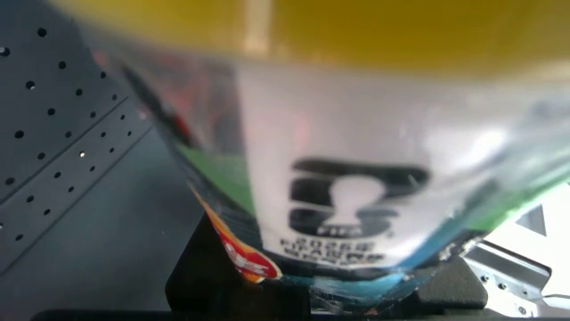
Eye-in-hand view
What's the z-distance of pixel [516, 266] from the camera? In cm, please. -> 32.9 centimetres.
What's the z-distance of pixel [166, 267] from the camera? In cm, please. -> 25.9 centimetres.
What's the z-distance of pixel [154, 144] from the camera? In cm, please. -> 31.0 centimetres.
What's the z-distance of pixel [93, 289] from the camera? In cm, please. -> 24.0 centimetres.
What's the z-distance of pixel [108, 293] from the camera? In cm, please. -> 23.9 centimetres.
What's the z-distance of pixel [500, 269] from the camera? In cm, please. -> 33.5 centimetres.
